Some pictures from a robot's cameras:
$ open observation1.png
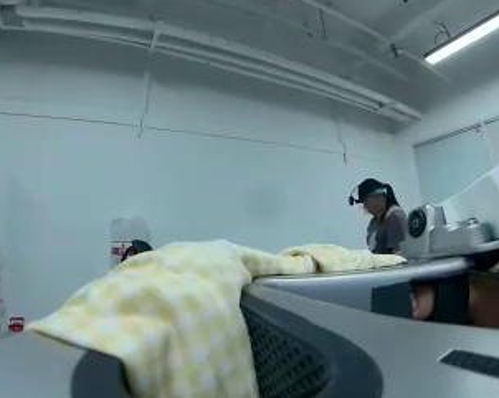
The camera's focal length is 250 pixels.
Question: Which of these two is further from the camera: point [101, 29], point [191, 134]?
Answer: point [191, 134]

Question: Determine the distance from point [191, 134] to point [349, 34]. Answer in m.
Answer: 2.51

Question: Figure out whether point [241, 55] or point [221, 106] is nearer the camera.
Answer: point [241, 55]

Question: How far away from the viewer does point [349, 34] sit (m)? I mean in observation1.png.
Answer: 2.76

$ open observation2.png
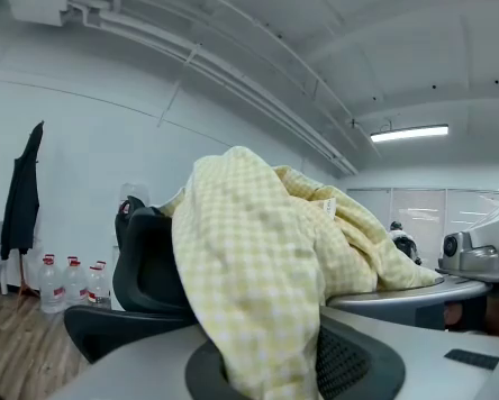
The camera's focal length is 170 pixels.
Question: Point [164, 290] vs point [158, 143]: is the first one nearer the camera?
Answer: yes

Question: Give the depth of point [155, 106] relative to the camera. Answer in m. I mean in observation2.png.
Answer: 1.79

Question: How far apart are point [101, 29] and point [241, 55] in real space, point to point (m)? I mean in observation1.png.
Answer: 1.18

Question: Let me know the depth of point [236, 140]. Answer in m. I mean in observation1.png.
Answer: 2.33

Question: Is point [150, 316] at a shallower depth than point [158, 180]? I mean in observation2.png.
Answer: yes

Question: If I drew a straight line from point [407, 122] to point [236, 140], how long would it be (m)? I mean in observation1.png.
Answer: 2.82

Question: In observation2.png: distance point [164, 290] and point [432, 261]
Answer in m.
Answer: 3.56

